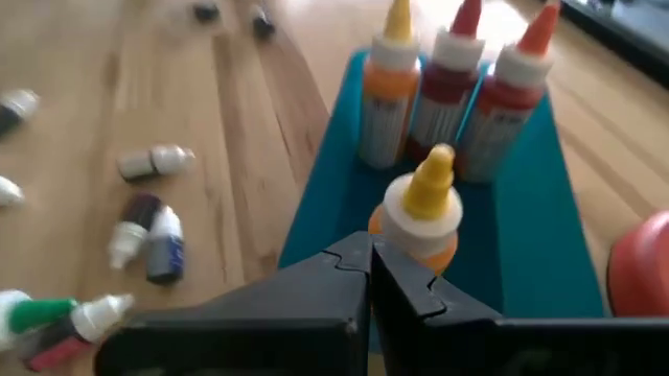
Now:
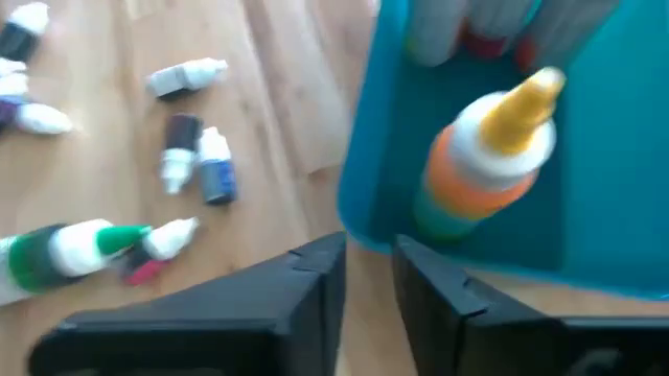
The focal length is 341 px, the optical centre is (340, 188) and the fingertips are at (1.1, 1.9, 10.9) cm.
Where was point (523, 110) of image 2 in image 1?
[431, 175]
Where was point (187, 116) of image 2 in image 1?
[149, 195]
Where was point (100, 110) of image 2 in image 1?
[62, 185]
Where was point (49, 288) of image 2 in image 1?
out of view
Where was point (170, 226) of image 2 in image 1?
[104, 300]
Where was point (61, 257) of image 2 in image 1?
out of view
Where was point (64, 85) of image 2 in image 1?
[33, 161]
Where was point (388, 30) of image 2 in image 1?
[342, 136]
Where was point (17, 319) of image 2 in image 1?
out of view
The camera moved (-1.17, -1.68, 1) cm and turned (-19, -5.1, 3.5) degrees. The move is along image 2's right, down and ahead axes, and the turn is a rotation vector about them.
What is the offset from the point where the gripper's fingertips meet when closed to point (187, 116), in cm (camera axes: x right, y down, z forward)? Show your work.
Same point in image 1: (149, 195)
Lens distortion: small
Without the rotation = (149, 195) rotated by (19, 5.1, -3.5) degrees = (177, 92)
Shift in y = 92 - 116 = -24 px
Pixels from centre = 92 - 188 = -96 px
Depth = (focal length * move down - pixels from centre * move ahead) / shift = (341 * (-1.68) - (-96) * 1) / (-24) = (-572.88 - (-96)) / (-24) = -476.88 / (-24) = 19.9 cm
Right of the camera = (x - centre x) * depth / focal length = (187 - 340) * 19.9 / 341 = -8.9 cm
Down from the camera = (y - centre y) * depth / focal length = (116 - 188) * 19.9 / 341 = -4.2 cm
Offset = (right, down, depth) - fingertips = (-8.9, -4.2, 19.9) - (1.1, 1.9, 10.9) = (-10.0, -6.1, 9.0) cm
Would the fingertips close on that exact spot? no
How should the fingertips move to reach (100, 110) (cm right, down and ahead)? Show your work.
Same point in image 1: (62, 185)
Lens distortion: small, but the point shifts too little to triangulate reliably
Depth ≈ 23.5 cm
Right of the camera ≈ -16.8 cm
Down from the camera ≈ -5.5 cm
Offset = (right, down, depth) - fingertips = (-16.8, -5.5, 23.5) - (1.1, 1.9, 10.9) = (-17.9, -7.4, 12.6) cm
Would the fingertips close on that exact spot? no
